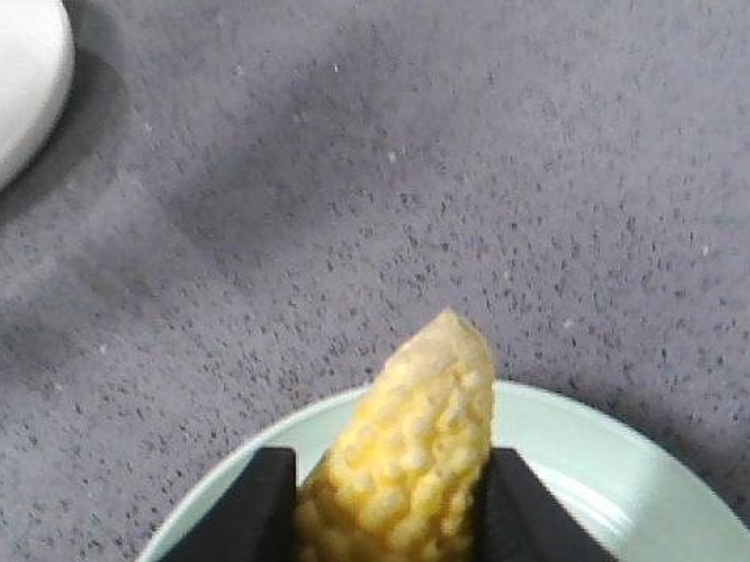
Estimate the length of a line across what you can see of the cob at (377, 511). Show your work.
Actual span ≈ 2.3 cm
Edges: (296, 509), (470, 514)
Span in pixels = √((470 - 296)² + (514 - 509)²) = 174 px
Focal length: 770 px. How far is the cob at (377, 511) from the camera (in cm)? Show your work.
Depth = focal length · actual span / span in pixels = 770 · 2.3 / 174 = 10.2 cm
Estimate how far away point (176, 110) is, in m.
0.384
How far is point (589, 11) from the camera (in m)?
0.346
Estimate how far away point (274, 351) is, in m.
0.300
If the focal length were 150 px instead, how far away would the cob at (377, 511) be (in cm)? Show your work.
Depth = focal length · actual span / span in pixels = 150 · 2.3 / 174 = 2.0 cm
